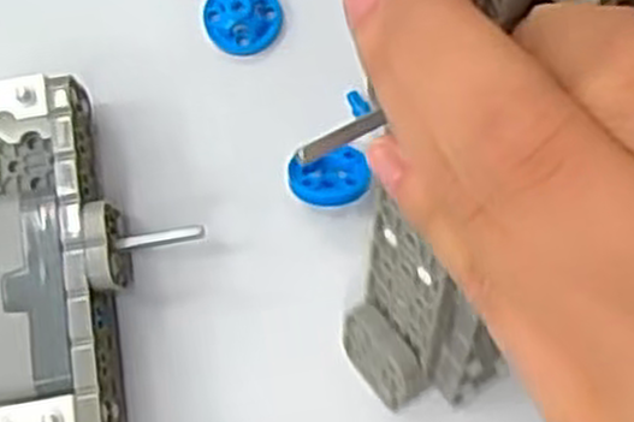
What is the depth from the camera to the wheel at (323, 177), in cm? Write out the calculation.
Opposite edges: (286, 177), (371, 177)
Actual size parallel to the image plane ≈ 2.5 cm
Size in pixels = 371 - 286 = 85 px
Focal length ≈ 970 px
Depth = focal length · actual size / size in pixels = 970 · 2.5 / 85 = 28.5 cm
